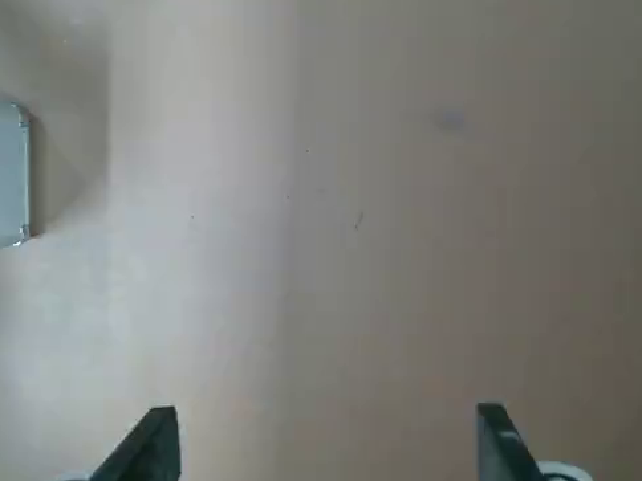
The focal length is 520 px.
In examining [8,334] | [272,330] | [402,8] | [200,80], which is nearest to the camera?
[402,8]

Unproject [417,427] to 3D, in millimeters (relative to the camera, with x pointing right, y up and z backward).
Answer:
(116, -225, -615)

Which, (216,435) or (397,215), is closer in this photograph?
(397,215)

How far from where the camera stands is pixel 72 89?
0.605 m

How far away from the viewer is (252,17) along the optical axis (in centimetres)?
56.0

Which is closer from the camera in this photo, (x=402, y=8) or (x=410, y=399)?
(x=402, y=8)

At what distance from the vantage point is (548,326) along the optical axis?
1.870 ft

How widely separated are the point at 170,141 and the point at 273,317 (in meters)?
0.236

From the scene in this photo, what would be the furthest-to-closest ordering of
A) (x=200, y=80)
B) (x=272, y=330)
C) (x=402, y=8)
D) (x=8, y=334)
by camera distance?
(x=8, y=334)
(x=272, y=330)
(x=200, y=80)
(x=402, y=8)

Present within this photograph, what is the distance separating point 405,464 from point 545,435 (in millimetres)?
172

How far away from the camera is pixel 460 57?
534mm

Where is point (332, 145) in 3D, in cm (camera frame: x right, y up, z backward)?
(1.3, 10.6, -57.1)

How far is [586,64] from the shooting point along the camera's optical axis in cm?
51.5

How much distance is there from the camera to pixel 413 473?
2.053 ft

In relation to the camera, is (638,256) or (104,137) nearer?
(638,256)

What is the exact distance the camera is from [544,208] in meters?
0.548

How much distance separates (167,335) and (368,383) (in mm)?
250

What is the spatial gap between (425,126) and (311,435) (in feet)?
1.293

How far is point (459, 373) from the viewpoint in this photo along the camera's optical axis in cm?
59.5

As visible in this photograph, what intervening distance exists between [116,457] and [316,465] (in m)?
0.579

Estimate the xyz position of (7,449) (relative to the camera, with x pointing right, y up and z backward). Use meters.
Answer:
(-0.408, -0.274, -0.705)

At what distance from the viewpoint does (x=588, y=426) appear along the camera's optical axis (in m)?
0.583

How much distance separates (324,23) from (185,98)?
0.581ft
